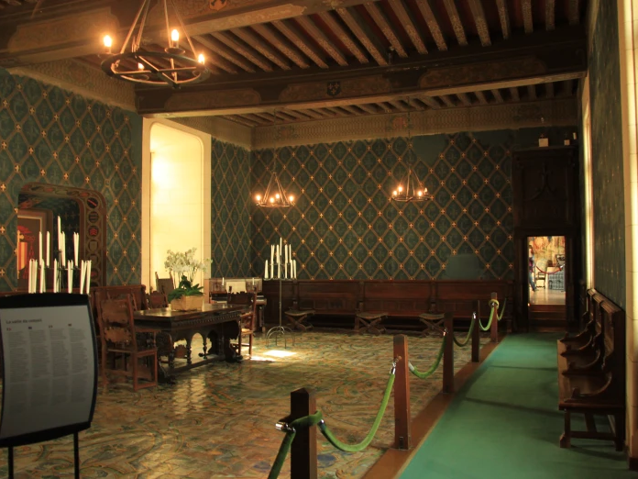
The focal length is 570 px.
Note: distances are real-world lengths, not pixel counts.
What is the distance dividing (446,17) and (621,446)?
6.28 metres

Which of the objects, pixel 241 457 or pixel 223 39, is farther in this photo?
pixel 223 39

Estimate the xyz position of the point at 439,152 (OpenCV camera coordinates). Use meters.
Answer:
(2.69, -1.93, 12.78)

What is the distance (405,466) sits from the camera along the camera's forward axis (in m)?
4.21

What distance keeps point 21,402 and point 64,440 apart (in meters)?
2.47

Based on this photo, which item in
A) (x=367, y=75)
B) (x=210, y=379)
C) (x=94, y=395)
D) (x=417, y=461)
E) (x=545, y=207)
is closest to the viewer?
(x=94, y=395)

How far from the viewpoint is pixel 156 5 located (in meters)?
6.94

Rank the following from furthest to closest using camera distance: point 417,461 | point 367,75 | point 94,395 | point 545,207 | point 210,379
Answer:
point 545,207 > point 367,75 > point 210,379 > point 417,461 > point 94,395

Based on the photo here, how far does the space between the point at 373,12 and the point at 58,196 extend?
5877 mm

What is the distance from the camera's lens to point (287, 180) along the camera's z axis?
14.2 metres

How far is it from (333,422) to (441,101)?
8690mm

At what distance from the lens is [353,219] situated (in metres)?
13.5

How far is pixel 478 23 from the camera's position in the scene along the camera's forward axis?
788 cm

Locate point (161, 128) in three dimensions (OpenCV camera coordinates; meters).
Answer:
(-3.39, -2.38, 12.43)

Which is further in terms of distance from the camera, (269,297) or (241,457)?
(269,297)

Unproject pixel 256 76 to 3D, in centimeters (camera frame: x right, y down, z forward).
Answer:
(-112, -290, 1027)

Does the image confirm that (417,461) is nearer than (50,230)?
Yes

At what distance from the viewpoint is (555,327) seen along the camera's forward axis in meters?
12.3

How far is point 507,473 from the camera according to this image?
13.3ft

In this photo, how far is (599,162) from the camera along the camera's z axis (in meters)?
6.90

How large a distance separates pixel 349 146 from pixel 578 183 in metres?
5.12

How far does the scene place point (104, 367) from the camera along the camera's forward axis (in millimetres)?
6970

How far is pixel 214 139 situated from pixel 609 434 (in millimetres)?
10521
